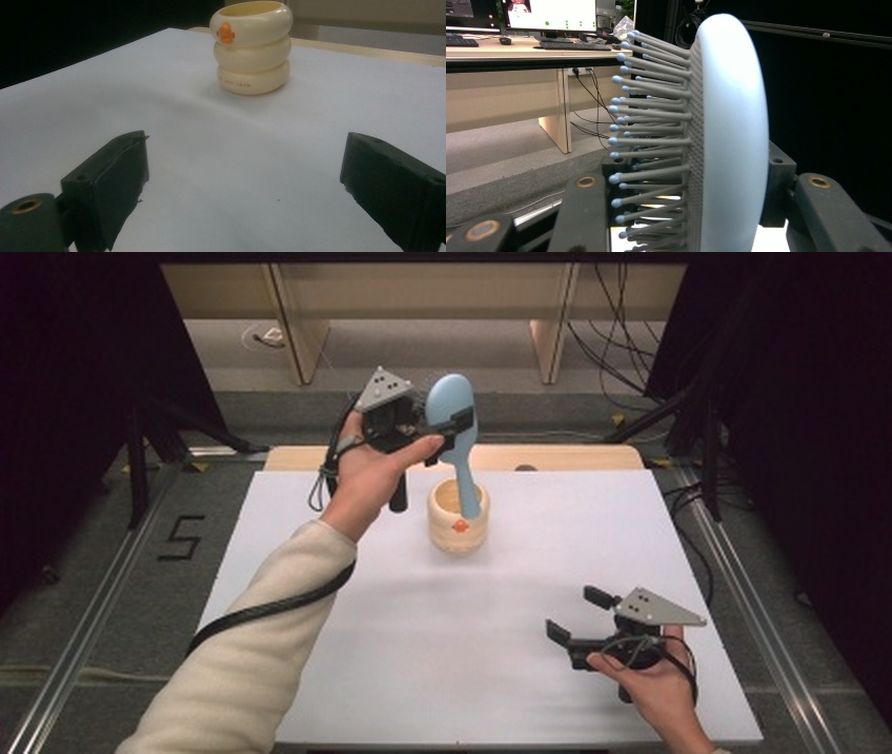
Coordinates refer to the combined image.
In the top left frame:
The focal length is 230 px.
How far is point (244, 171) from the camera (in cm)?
20.9
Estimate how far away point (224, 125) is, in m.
0.265
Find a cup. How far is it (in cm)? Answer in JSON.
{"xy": [253, 51], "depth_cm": 26.8}
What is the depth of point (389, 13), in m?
1.292
